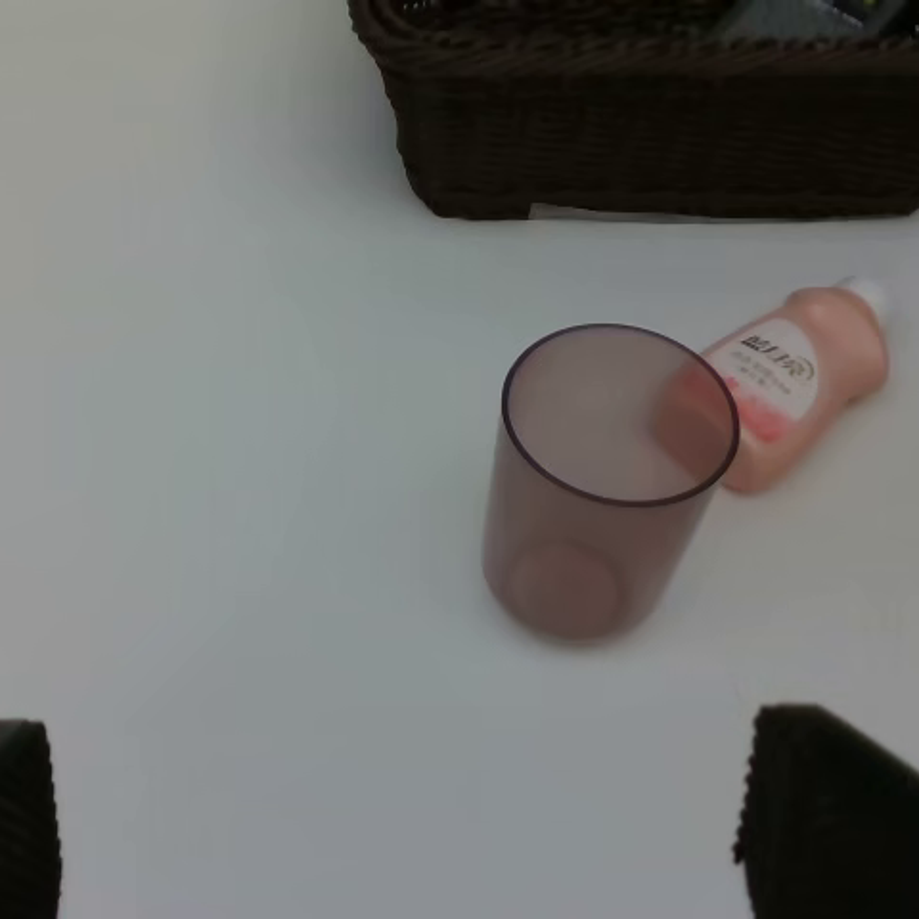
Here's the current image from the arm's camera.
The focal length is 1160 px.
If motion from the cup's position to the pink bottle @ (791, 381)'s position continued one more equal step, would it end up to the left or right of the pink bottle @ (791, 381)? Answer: right
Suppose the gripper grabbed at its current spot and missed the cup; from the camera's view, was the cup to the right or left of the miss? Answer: right
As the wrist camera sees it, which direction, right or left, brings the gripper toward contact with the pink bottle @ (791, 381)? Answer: right
